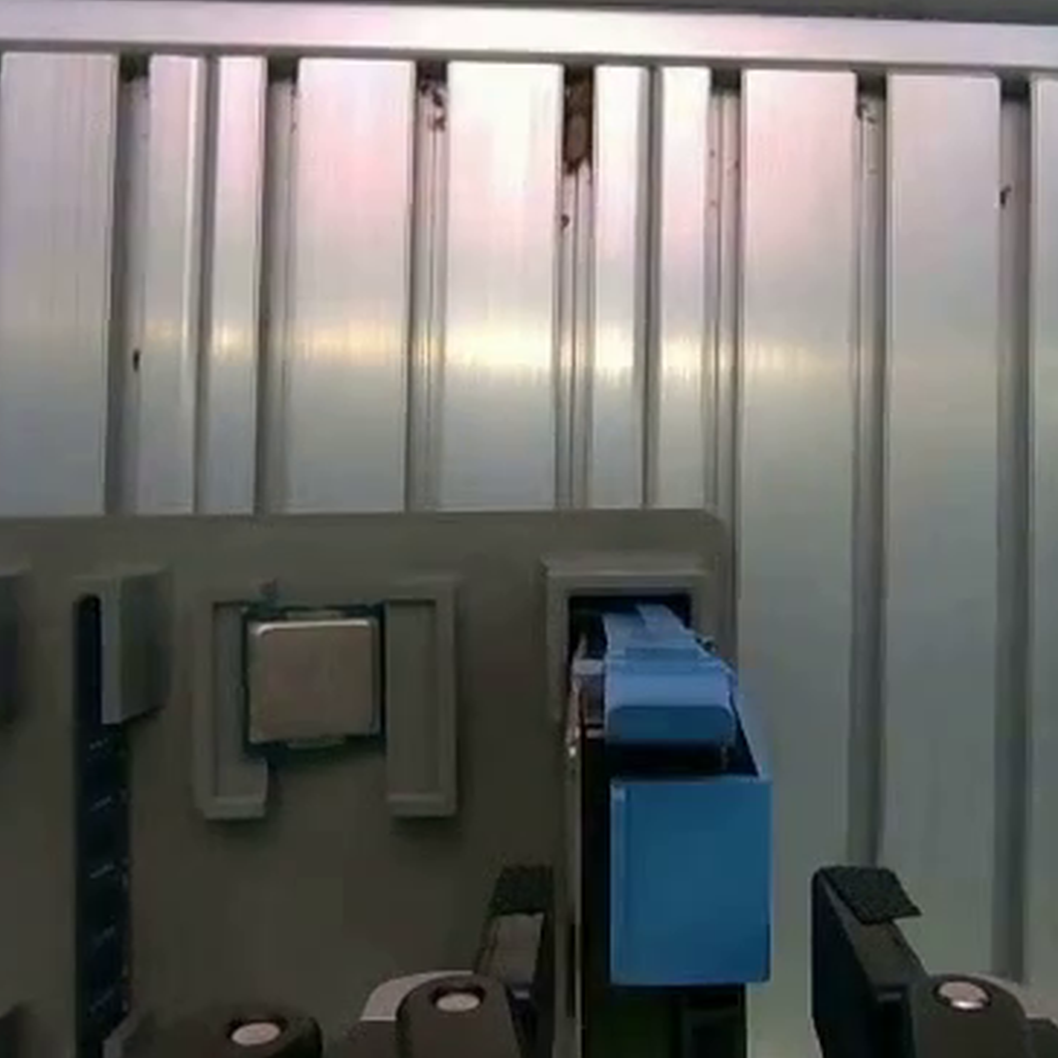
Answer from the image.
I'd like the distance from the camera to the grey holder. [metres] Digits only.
0.30

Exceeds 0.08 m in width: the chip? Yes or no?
no

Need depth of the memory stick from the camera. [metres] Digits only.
0.28

